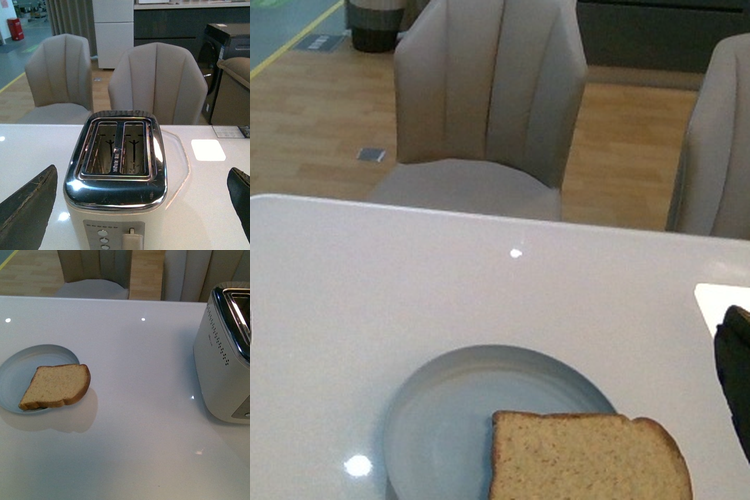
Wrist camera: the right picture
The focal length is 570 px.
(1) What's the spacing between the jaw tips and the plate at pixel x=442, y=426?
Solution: 41.3 cm
